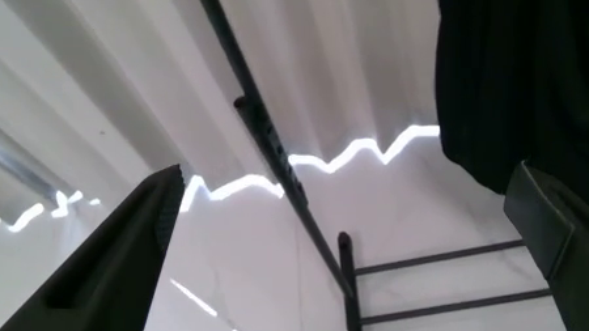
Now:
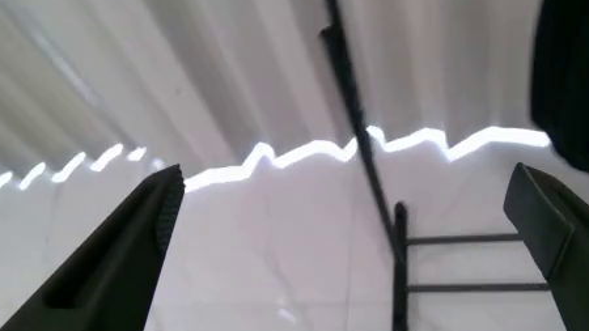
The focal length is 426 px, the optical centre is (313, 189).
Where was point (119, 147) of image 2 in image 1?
[39, 206]
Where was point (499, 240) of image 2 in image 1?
[443, 259]
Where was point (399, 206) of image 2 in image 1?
[343, 236]
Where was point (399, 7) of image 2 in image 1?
[320, 42]
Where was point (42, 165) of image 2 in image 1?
out of view
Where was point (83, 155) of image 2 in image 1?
out of view
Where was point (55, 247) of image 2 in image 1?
out of view
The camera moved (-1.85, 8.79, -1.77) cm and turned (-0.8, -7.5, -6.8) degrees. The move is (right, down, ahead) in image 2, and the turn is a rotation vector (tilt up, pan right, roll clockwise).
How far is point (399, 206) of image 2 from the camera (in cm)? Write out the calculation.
Same point in image 1: (343, 236)
Lens distortion: small
With the camera's turn undone = (343, 236) rotated by (0.8, 7.5, 6.8) degrees = (394, 237)
Disparity in y = 237 - 206 = 31 px
Pixels from centre = 237 - 189 = 48 px
Depth = (focal length · move down - pixels from centre · move ahead) / disparity = (426 · 8.79 - 48 · (-1.77)) / 31 = (3744.54 - (-84.96)) / 31 = 3829.5 / 31 = 123.5 cm
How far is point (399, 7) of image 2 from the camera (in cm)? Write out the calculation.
Same point in image 1: (320, 42)
Lens distortion: small
With the camera's turn undone = (320, 42) rotated by (0.8, 7.5, 6.8) degrees = (394, 39)
Disparity in y = 39 - 7 = 32 px
Pixels from centre = 39 - 189 = -150 px
Depth = (focal length · move down - pixels from centre · move ahead) / disparity = (426 · 8.79 - (-150) · (-1.77)) / 32 = (3744.54 - 265.5) / 32 = 3479.04 / 32 = 108.7 cm
